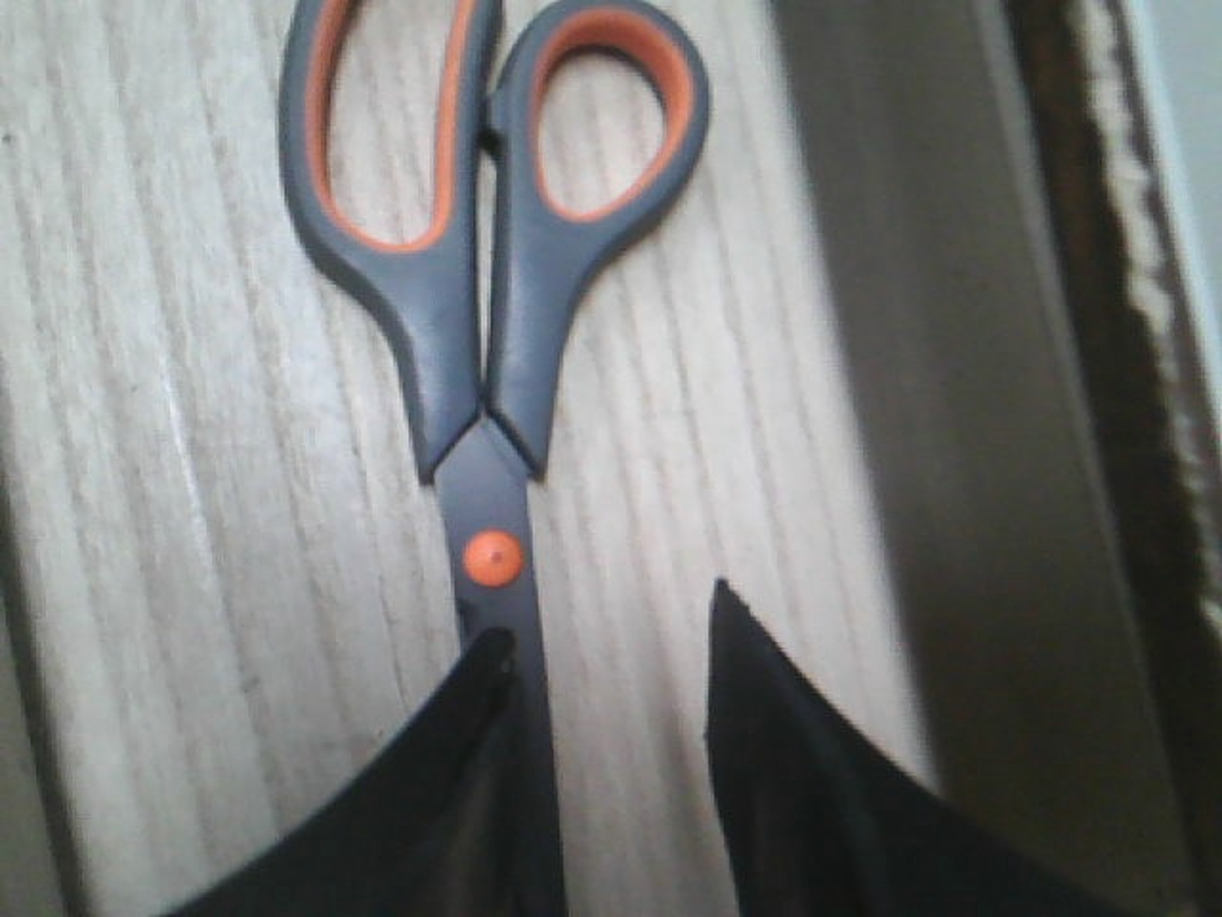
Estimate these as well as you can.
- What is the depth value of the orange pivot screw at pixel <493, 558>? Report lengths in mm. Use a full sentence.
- The estimated depth of the orange pivot screw at pixel <493, 558> from the camera is 162 mm.
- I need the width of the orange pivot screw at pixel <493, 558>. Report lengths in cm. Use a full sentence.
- To grasp the orange pivot screw at pixel <493, 558>, the gripper must open about 1.0 cm.
